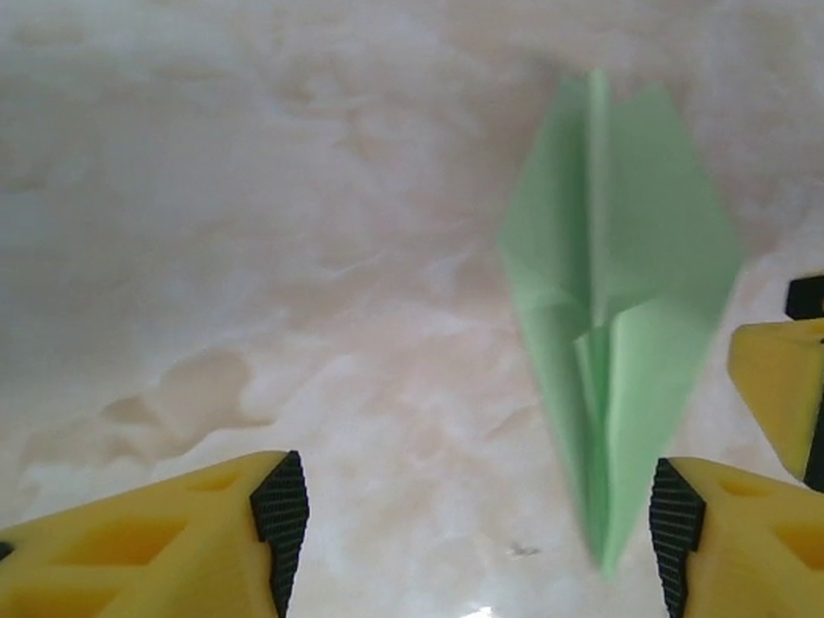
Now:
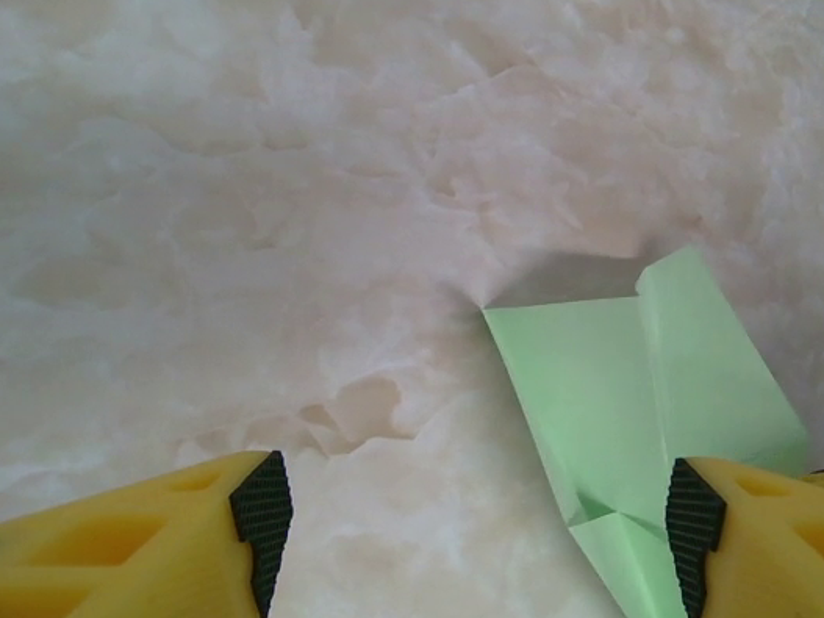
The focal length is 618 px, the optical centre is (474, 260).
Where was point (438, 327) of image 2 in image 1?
[298, 277]
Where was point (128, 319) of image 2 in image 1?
out of view
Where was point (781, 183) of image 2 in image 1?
[713, 73]
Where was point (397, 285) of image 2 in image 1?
[238, 226]
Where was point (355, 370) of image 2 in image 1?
[184, 345]
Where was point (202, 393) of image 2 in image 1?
out of view
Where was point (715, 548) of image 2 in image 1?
on the gripper
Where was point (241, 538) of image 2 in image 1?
on the gripper
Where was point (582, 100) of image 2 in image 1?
out of view
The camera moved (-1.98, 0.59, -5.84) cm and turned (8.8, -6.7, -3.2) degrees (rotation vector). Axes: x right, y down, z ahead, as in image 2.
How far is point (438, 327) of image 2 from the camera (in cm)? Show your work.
Same point in image 1: (298, 277)
Lens distortion: small
With the camera's turn undone = (298, 277) rotated by (-8.8, 6.7, 3.2) degrees = (369, 364)
Disparity in x = 369 - 438 = -69 px
Pixels from centre = 369 - 474 = -105 px
Depth = (focal length · move right - pixels from centre · move ahead) / disparity = (618 · (-1.98) - (-105) · (-5.84)) / (-69) = (-1223.64 - 613.2) / (-69) = -1836.84 / (-69) = 26.6 cm
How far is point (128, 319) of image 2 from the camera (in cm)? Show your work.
Same point in image 1: out of view, so can't triangulate
Depth by eye ≈ 21.7 cm
